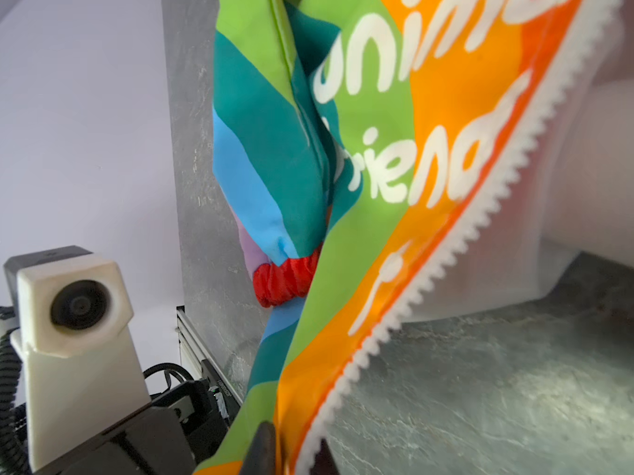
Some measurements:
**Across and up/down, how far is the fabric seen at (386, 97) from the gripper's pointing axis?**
4.1 cm to the right; 8.5 cm up

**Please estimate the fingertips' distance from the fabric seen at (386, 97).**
~12.0 cm

